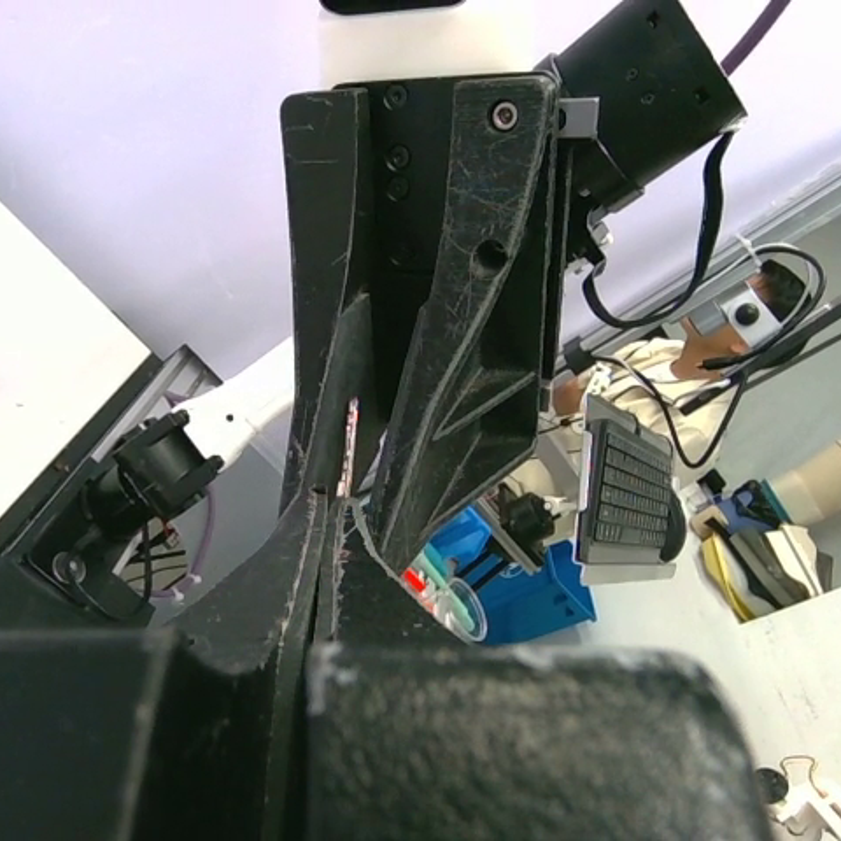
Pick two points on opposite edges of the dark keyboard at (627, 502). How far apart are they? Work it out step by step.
Real span ~ 12.2 cm
Edges: (624, 543), (633, 433)
Apparent span = sqrt((633 - 624)**2 + (543 - 433)**2) = 110 px
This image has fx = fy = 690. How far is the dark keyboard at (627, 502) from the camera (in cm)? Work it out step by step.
Distance = focal length * real span / apparent span = 690 * 12.2 / 110 = 76.5 cm
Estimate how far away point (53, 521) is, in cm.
59.0
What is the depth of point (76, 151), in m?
0.756
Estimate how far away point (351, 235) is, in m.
0.171
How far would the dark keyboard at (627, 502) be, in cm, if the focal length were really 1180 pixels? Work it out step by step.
Distance = focal length * real span / apparent span = 1180 * 12.2 / 110 = 130.9 cm
